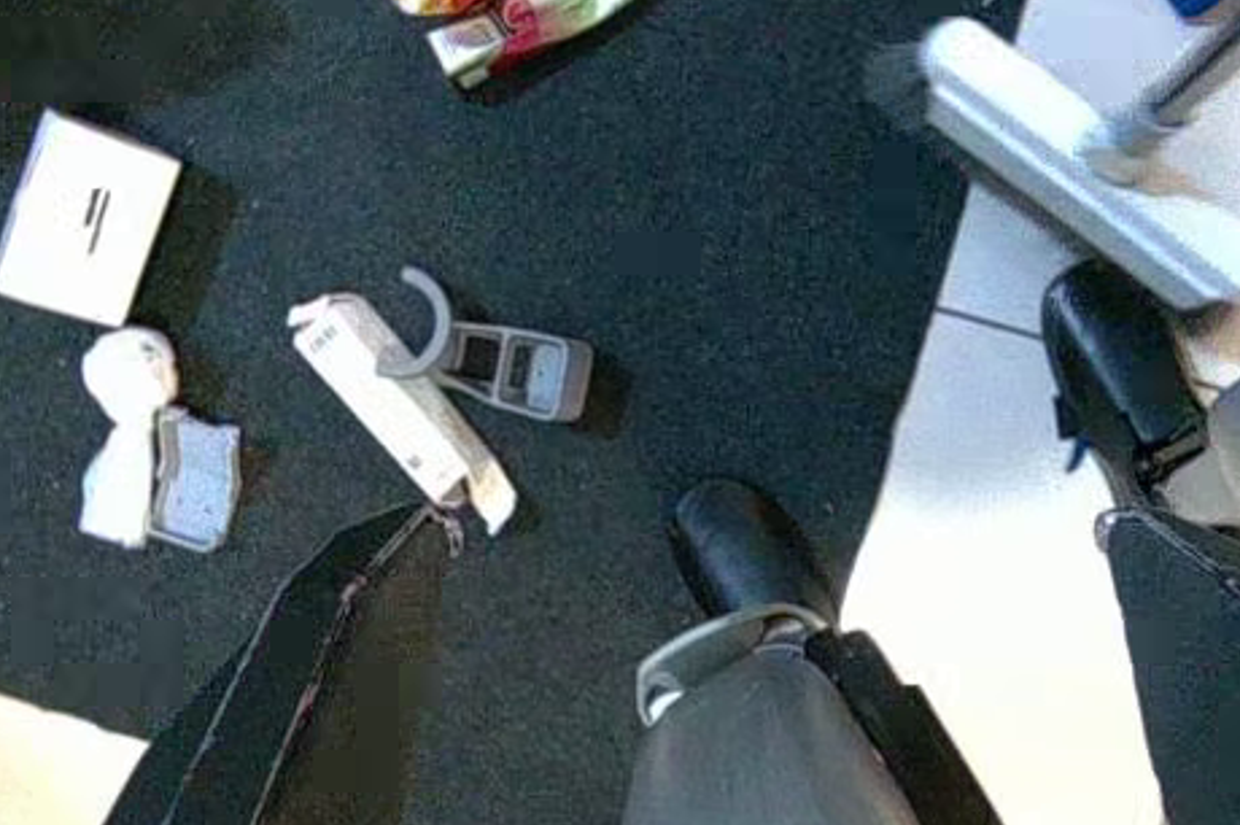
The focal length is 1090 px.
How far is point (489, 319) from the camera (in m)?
0.645
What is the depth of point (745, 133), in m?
0.630
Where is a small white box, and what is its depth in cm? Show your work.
Position in the image: (90, 217)
Opposite edges: (53, 312), (113, 136)
Size in pixels = sqrt((113 - 53)**2 + (312 - 136)**2) = 186 px
Actual size ~ 10.4 cm
Depth = focal length * actual size / size in pixels = 1090 * 10.4 / 186 = 60.9 cm
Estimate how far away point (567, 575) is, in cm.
66.2
